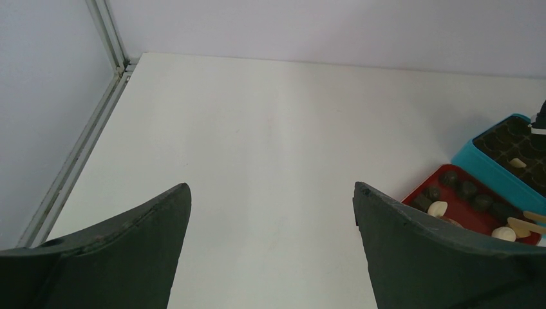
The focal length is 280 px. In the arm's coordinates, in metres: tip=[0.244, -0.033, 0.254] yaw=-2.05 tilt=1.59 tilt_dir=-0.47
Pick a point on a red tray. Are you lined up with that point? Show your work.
Red tray: at (480, 222)
Where the gripper would land if lowered straight down: (255, 302)
Offset right in the image ≈ 0.355 m
Offset up in the image ≈ 0.120 m
Image right, in the arm's axes = (cos(yaw), sin(yaw)) = (cos(-2.05), sin(-2.05)) = (-0.461, -0.887)
Image up, in the arm's axes = (-sin(yaw), cos(yaw)) = (0.887, -0.461)
Move = offset right · image right + offset up · image up = 0.355 · (-0.461, -0.887) + 0.120 · (0.887, -0.461) = (-0.057, -0.370) m
Goal = tip + move = (0.244, -0.033) + (-0.057, -0.370) = (0.187, -0.403) m
Distance to move = √((-0.057)² + (-0.370)²) = 0.374 m
Lined up (within 0.02 m)? 0.374 ≥ 0.02, so no
